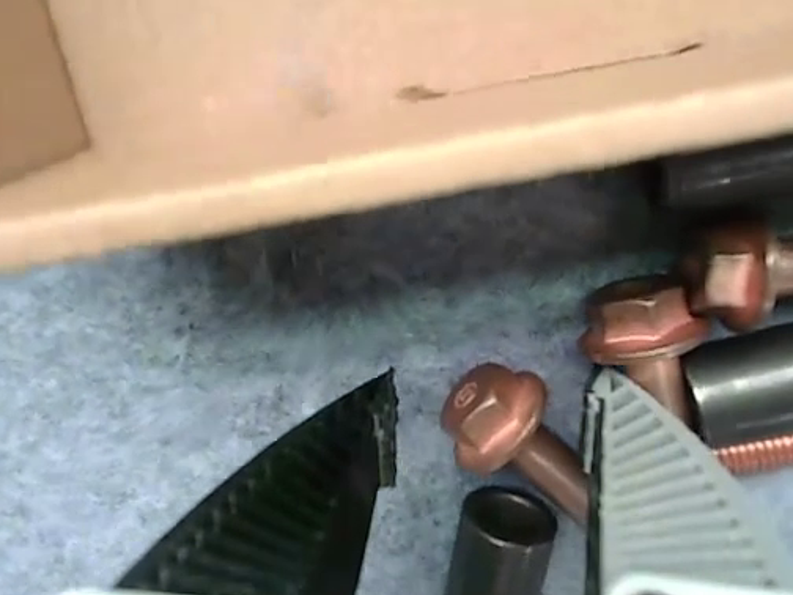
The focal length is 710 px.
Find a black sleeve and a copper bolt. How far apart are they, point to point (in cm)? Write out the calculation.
Black sleeve: at (497, 580), depth ≈ 12.6 cm
Copper bolt: at (504, 430), depth ≈ 11.5 cm
Difference across the image ≈ 2.9 cm
Depth difference = 12.6 - 11.5 = 1.1 cm
Distance = √(difference across the image² + depth difference²) = √(2.9² + 1.1²) = 3.1 cm
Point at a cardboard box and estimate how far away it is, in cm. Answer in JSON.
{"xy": [397, 166], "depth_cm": 6.6}
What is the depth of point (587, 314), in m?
0.121
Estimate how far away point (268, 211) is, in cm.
6.7
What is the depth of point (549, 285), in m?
0.124
